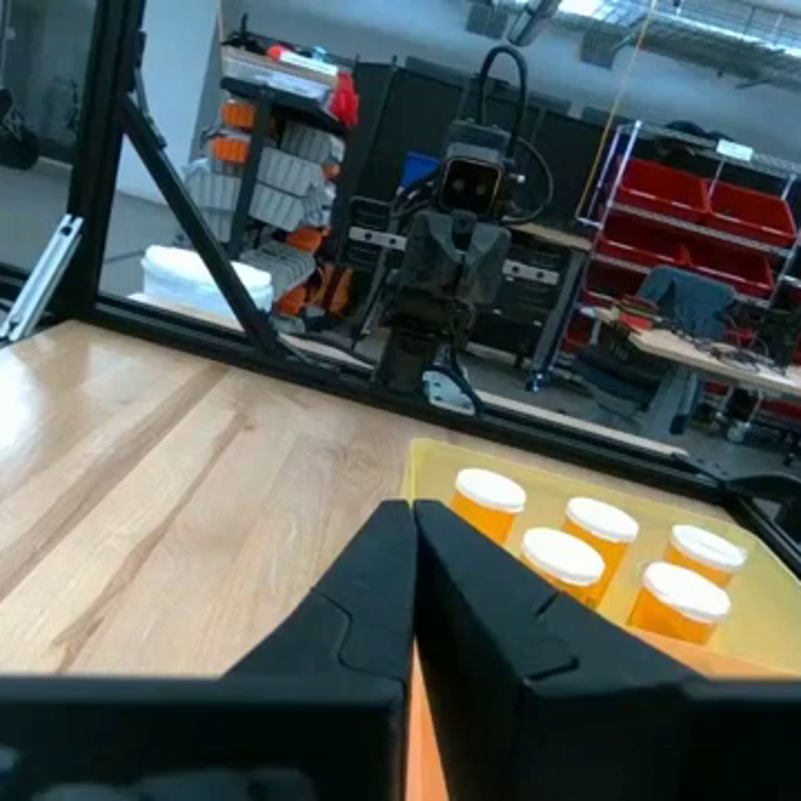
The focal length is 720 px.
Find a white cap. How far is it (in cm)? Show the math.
Location: (564, 557)
Edge pixels: (524, 538), (601, 573)
Size in the image = √((601 − 524)² + (573 − 538)²) = 85 px
True size ≈ 4.4 cm
Distance = focal length × true size ÷ size in the image = 720 × 4.4 ÷ 85 = 37.3 cm
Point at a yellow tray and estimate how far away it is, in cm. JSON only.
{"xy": [782, 633], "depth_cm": 43.9}
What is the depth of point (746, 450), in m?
3.800
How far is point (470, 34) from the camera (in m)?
4.523
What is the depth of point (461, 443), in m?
0.720
